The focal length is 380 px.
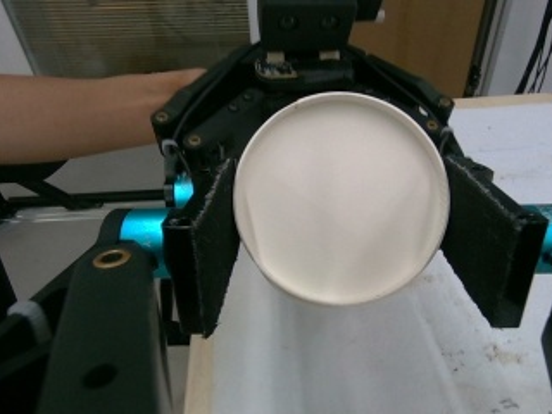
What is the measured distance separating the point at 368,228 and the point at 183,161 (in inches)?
3.55

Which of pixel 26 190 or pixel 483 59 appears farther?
pixel 483 59

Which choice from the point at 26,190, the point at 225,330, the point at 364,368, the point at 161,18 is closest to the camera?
the point at 364,368

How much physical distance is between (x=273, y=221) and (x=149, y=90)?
0.23 meters

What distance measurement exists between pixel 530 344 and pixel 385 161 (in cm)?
21.0

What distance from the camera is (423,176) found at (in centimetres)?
9.3

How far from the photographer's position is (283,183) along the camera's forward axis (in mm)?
97

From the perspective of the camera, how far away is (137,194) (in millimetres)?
1520

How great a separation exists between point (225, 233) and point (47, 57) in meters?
2.73

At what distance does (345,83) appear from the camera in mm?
181

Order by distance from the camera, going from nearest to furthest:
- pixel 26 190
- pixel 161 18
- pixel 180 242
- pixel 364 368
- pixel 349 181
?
pixel 180 242 → pixel 349 181 → pixel 364 368 → pixel 26 190 → pixel 161 18

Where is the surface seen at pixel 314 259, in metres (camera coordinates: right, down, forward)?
(0.010, 0.013, 0.095)

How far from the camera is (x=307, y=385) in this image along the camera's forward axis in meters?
0.22

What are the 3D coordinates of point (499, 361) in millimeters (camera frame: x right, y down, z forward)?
(136, 94, 216)

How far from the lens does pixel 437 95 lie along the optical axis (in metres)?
0.18

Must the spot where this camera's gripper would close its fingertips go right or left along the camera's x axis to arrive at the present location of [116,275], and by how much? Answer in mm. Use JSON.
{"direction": "left", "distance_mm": 46}

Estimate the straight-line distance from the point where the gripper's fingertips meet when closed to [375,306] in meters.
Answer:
0.17

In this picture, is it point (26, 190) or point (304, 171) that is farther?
point (26, 190)

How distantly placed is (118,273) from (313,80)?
140 mm

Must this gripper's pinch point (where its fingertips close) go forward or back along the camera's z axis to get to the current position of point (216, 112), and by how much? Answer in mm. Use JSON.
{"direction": "forward", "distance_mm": 65}

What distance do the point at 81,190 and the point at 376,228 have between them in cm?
171.9

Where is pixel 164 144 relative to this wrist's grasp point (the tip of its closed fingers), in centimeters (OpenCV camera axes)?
(-6.5, -3.3, 5.2)

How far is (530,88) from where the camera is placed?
1094 mm

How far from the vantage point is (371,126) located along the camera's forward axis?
9.4 centimetres

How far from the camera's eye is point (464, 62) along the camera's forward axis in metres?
1.79

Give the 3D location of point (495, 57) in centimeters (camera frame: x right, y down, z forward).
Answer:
(106.2, -72.2, 171.4)

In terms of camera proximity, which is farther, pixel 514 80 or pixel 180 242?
pixel 514 80
